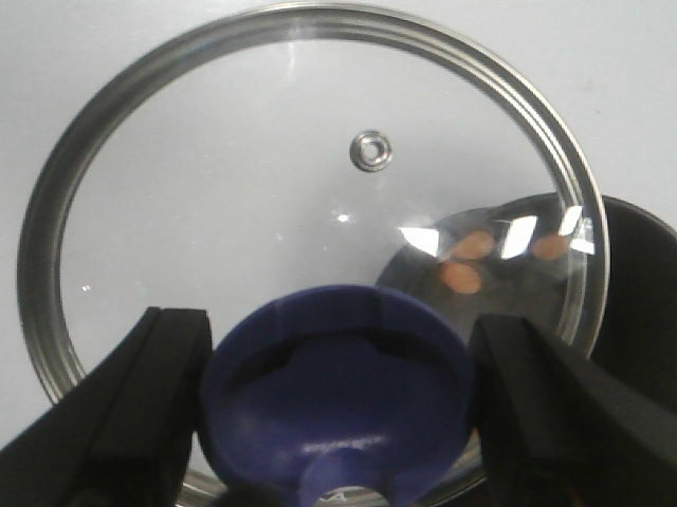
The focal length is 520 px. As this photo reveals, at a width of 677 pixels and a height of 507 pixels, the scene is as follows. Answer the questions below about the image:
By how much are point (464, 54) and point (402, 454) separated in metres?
0.170

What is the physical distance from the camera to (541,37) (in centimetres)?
32.6

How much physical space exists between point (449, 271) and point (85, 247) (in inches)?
7.96

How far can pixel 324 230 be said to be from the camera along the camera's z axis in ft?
1.021

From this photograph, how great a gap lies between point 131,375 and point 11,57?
0.897ft

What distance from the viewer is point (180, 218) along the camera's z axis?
0.983 ft

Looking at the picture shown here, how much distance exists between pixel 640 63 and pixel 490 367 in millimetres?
317

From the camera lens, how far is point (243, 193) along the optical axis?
11.98 inches

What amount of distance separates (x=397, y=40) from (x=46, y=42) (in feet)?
0.656

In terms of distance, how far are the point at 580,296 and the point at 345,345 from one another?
168 millimetres

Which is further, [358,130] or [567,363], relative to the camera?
[358,130]

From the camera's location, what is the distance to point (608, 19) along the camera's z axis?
1.089 feet

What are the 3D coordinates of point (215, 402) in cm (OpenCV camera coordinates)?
(-2.3, 3.2, 9.7)

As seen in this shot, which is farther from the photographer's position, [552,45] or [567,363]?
[552,45]

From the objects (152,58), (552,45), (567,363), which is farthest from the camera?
(552,45)

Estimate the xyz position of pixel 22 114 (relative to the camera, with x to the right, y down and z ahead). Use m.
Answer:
(-0.174, -0.064, 0.288)

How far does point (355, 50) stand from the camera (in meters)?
0.311

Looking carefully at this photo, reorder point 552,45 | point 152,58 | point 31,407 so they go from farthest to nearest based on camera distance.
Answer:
1. point 552,45
2. point 31,407
3. point 152,58

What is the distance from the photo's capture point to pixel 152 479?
2.93 inches

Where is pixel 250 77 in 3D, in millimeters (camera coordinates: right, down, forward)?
(-52, -89, 304)

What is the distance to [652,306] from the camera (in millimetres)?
267

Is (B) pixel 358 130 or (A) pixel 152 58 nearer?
(A) pixel 152 58

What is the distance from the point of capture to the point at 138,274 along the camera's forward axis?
11.66 inches
